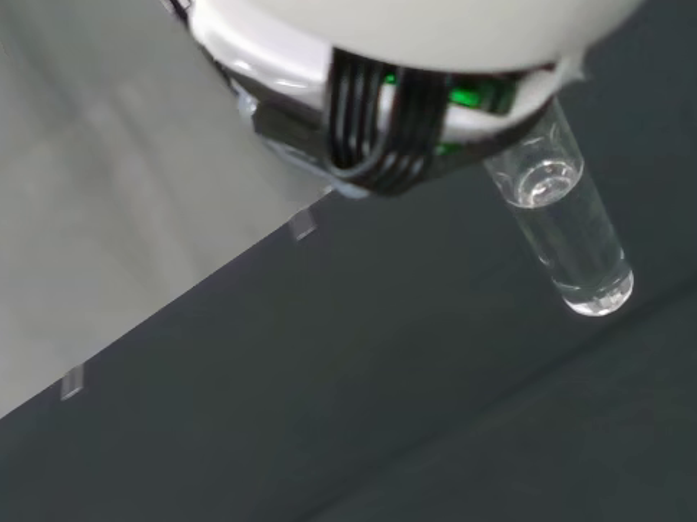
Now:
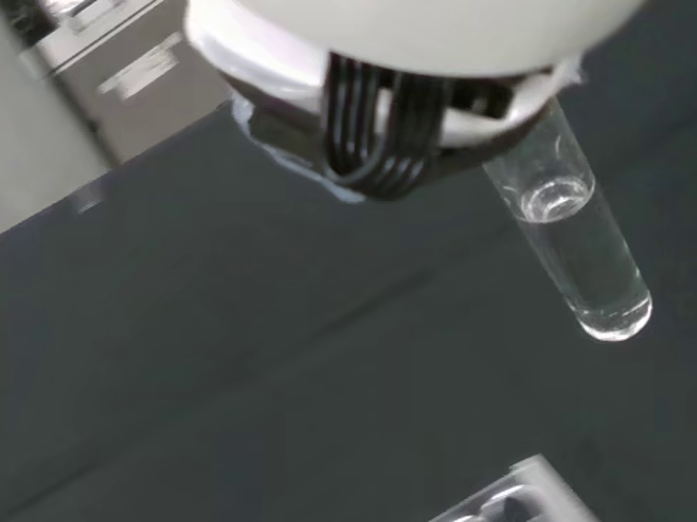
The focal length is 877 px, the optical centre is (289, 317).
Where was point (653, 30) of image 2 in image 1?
out of view
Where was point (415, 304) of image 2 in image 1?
[688, 311]
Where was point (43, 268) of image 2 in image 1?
[265, 299]
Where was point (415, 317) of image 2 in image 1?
[690, 326]
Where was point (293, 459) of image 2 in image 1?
[565, 487]
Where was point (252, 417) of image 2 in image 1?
[511, 443]
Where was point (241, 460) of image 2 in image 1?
[505, 489]
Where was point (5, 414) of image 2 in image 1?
[245, 446]
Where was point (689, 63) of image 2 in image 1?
out of view
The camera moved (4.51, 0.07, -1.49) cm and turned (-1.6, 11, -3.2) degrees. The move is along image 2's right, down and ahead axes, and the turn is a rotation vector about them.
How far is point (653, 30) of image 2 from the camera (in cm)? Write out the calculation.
In image 1: out of view, so can't triangulate
Depth by eye ≈ 62.0 cm
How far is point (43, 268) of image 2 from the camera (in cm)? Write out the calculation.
In image 1: (265, 299)
Lens distortion: small
Without the rotation = (265, 299) rotated by (1.6, -11, 3.2) degrees = (95, 268)
Disparity in x = 95 - 43 = 52 px
Pixels from centre = 95 - 289 = -194 px
Depth = (focal length * move right - pixels from centre * move ahead) / disparity = (877 * 4.51 - (-194) * (-1.49)) / 52 = (3955.27 - 289.06) / 52 = 3666.21 / 52 = 70.5 cm
